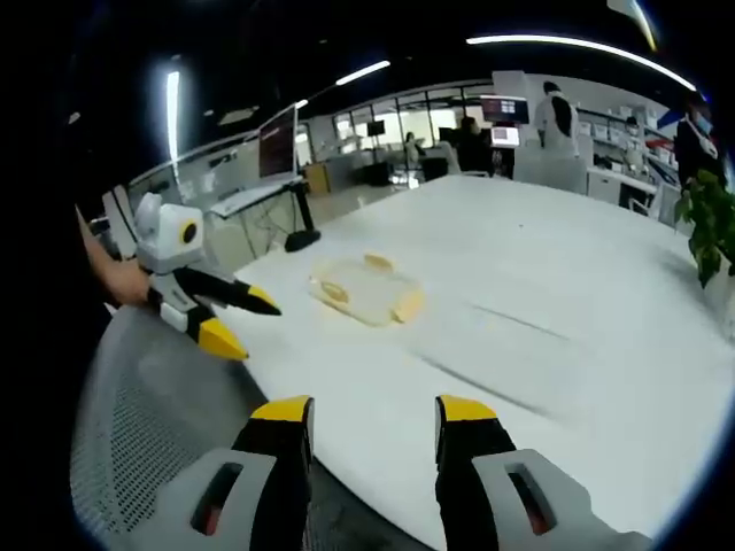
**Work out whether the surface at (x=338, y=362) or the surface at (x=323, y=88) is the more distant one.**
The surface at (x=323, y=88)

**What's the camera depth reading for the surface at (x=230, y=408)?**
22.0 centimeters

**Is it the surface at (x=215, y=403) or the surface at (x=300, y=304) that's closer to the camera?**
The surface at (x=215, y=403)

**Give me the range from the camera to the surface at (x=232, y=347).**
18.7 centimeters

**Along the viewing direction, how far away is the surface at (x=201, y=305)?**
19.6 centimeters

